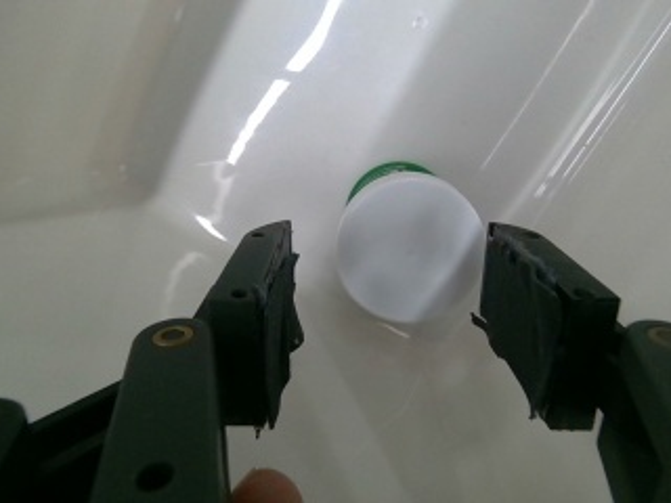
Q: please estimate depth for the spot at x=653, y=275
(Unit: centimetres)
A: 17.2 cm
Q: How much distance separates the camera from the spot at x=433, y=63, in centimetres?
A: 15.9 cm
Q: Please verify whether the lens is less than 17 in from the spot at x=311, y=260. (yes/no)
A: Yes
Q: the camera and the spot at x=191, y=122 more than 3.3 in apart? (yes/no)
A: Yes
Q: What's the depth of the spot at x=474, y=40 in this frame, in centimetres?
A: 15.6 cm
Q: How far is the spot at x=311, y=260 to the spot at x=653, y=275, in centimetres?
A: 13.2 cm
